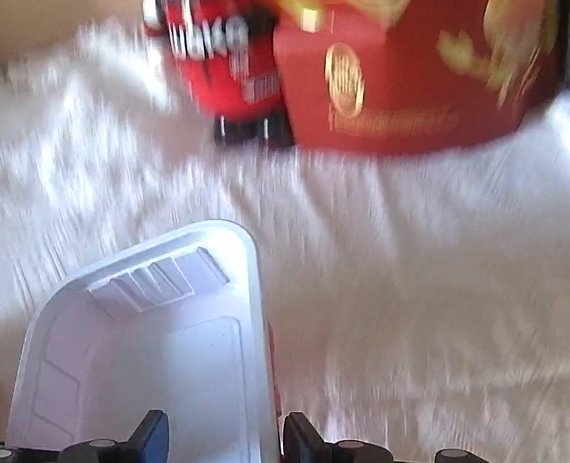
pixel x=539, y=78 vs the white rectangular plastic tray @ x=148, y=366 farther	pixel x=539, y=78
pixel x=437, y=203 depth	0.327 m
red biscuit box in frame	yes
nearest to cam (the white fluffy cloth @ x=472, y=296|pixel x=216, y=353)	pixel x=216, y=353
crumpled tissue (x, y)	can't see any crumpled tissue
